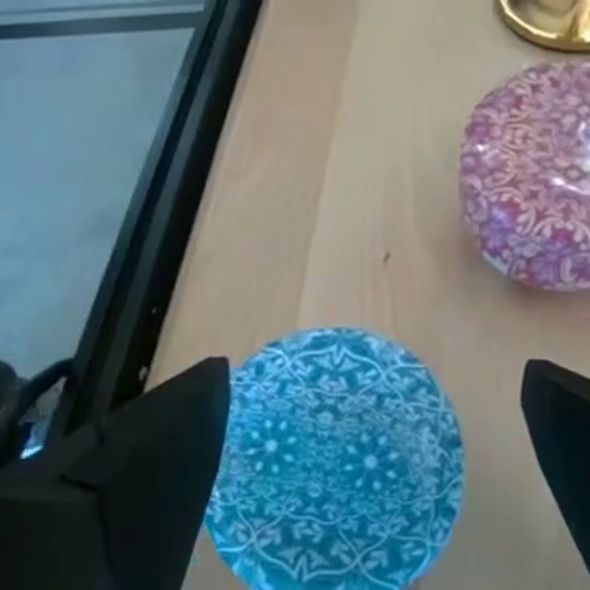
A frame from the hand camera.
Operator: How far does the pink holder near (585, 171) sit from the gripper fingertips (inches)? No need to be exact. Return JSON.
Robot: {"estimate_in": 3}
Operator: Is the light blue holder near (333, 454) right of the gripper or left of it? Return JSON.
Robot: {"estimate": "left"}
